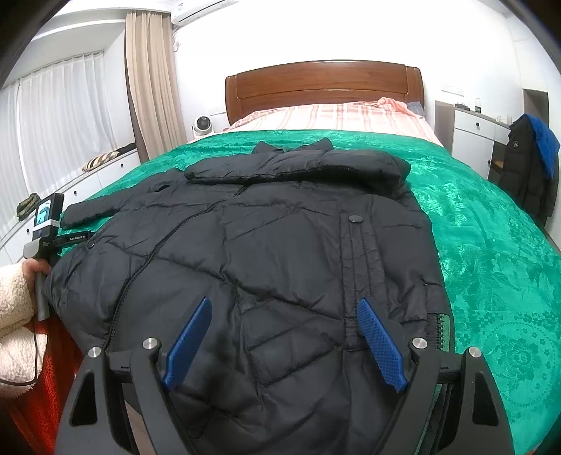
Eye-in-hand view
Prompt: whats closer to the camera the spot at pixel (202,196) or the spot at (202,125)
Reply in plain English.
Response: When the spot at pixel (202,196) and the spot at (202,125) are compared by distance to the camera, the closer is the spot at pixel (202,196).

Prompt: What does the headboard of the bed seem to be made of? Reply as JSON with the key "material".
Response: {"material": "wood"}

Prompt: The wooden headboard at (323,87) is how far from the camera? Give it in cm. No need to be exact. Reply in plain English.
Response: The wooden headboard at (323,87) appears at a camera distance of 147 centimeters.

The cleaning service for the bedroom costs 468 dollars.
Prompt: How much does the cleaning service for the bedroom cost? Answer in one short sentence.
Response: It costs 468 dollars.

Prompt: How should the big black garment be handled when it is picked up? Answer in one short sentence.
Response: Grip the fabric gently and lift it slowly so it doesn't snag or tear.

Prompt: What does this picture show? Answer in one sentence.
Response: A large black garment is spread out on a green cover in a bedroom, with gripper jaws in the foreground and a person's hand holding another device at the left.

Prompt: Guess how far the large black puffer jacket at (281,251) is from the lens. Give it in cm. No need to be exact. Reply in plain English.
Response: Seen from the camera, the large black puffer jacket at (281,251) lies at a depth of 18 centimeters.

